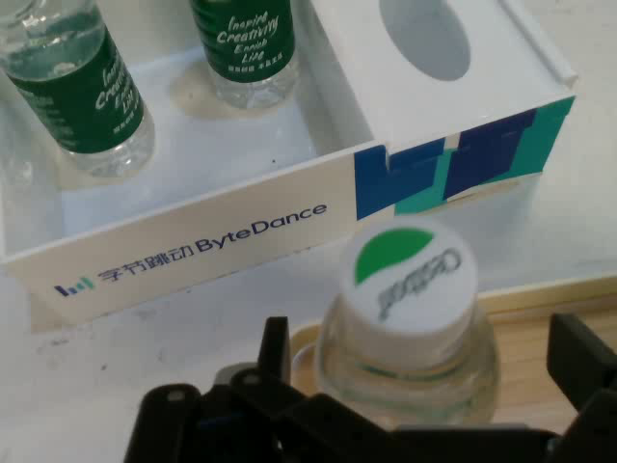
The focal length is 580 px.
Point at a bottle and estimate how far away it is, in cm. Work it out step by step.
Position in the image: (61, 58)
Endpoints: (30, 105), (122, 60)
Span in the image = √((122 - 30)² + (105 - 60)²) = 102 px
True span ≈ 5.7 cm
Depth = focal length · true span / span in the image = 580 · 5.7 / 102 = 32.4 cm
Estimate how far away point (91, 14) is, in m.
0.308
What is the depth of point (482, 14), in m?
0.328
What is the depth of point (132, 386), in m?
0.327
